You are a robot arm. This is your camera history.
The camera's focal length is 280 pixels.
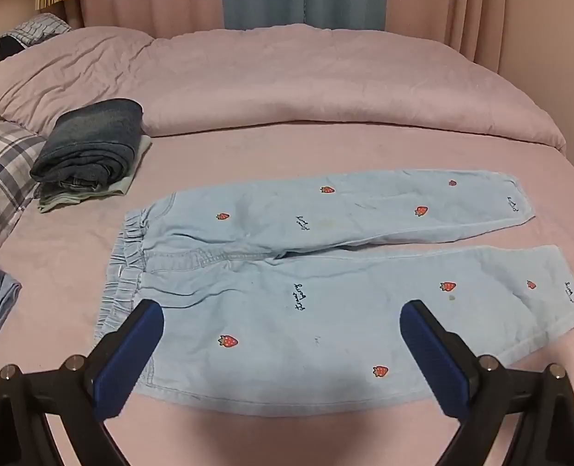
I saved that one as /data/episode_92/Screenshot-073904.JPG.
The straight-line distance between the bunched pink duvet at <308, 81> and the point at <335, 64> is 0.205m.
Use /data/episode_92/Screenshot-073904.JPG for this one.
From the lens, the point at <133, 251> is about 0.363m away.
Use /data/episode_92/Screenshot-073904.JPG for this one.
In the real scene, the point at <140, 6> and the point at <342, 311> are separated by 1.558m, point to point.
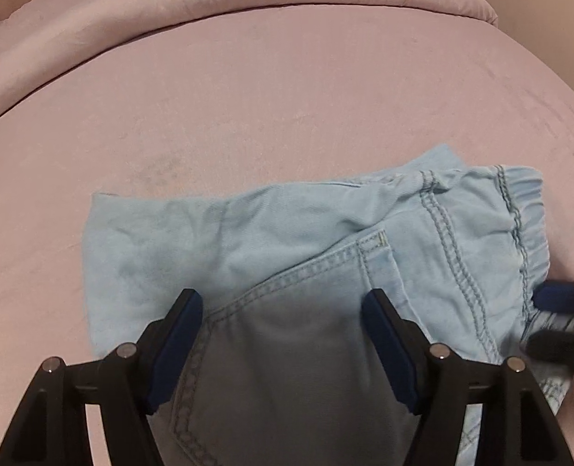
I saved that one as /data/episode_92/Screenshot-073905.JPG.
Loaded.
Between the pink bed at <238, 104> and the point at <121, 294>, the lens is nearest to the point at <121, 294>.
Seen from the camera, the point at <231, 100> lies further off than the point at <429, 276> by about 0.108m.
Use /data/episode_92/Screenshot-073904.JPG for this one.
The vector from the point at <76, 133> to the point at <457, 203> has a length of 0.720m.
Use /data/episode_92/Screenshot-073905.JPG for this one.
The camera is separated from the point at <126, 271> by 0.100m.
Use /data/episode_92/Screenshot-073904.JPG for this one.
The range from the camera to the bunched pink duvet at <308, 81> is 0.565m.
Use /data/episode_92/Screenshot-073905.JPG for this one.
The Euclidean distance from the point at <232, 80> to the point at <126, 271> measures 0.202m.
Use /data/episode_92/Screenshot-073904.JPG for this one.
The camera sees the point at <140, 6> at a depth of 0.920m.
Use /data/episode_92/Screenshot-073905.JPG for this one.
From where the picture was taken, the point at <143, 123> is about 0.203m away.
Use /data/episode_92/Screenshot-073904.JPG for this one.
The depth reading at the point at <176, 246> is 0.369m.
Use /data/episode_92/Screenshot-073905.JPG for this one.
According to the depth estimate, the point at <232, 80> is 0.229m from the camera.
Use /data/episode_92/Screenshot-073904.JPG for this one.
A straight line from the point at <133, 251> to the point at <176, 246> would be 0.068m long.
